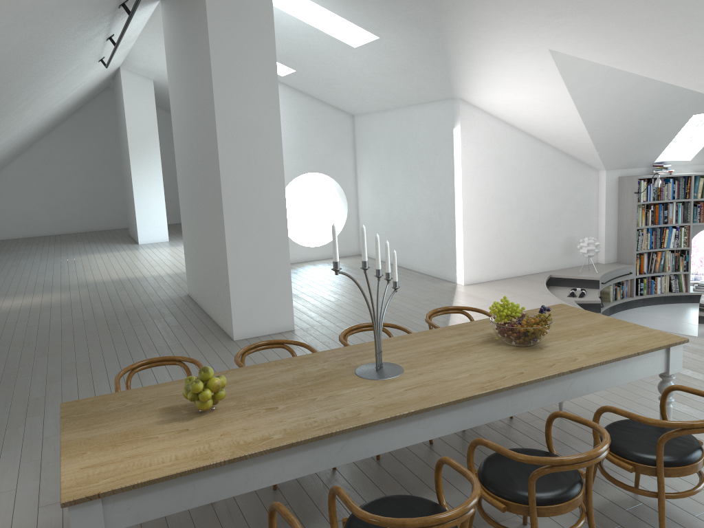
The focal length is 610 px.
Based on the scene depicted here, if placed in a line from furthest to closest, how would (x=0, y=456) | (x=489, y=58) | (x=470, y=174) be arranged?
1. (x=470, y=174)
2. (x=489, y=58)
3. (x=0, y=456)

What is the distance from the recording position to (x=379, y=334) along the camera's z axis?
3.29 metres

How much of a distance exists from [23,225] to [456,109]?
45.5ft

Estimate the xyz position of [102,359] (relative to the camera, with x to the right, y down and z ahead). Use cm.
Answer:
(-256, 116, 625)

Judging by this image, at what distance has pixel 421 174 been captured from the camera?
940 centimetres

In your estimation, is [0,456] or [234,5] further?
[234,5]

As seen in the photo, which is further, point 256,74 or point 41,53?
point 256,74

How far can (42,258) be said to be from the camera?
1316 cm

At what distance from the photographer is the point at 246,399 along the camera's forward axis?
302 cm

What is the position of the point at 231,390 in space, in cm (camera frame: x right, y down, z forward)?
(-62, 75, 313)

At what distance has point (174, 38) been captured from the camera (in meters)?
7.75

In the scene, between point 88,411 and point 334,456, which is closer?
point 334,456

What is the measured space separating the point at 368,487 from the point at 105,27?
6013 millimetres

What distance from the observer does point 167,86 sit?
14.6 meters

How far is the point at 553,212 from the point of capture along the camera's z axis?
9259mm

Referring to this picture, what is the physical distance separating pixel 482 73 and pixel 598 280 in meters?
3.60

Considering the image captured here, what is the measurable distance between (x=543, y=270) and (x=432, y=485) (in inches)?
247

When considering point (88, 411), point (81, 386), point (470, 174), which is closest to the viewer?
point (88, 411)

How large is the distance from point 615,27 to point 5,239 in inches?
665

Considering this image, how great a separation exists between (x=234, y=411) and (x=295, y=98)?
28.2 feet

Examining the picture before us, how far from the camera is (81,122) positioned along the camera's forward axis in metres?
17.5

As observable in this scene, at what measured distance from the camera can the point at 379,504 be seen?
260 centimetres

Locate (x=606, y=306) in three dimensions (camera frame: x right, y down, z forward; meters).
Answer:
(3.82, 0.91, 9.14)
